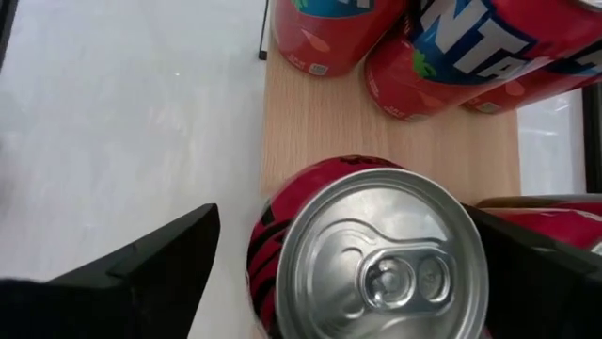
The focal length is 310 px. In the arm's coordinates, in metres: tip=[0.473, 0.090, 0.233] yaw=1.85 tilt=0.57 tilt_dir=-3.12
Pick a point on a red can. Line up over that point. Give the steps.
Red can: at (377, 250)
Where the gripper would land: (331, 221)
Error right in the image ~ 0.002 m
Error up in the image ~ -0.008 m
Image right, in the arm's axes = (cos(yaw), sin(yaw)) = (cos(1.85), sin(1.85)) = (-0.276, 0.961)
Image up, in the arm's axes = (-sin(yaw), cos(yaw)) = (-0.961, -0.276)
Move = error right * image right + error up * image up = 0.002 * (-0.276, 0.961) + (-0.008) * (-0.961, -0.276) = (0.007, 0.004) m
Target = tip + move = (0.473, 0.090) + (0.007, 0.004) = (0.480, 0.094) m
Distance to move = sqrt(0.007**2 + 0.004**2) = 0.008 m
Lined up before moving (within 0.02 m)? 0.008 < 0.02, so yes
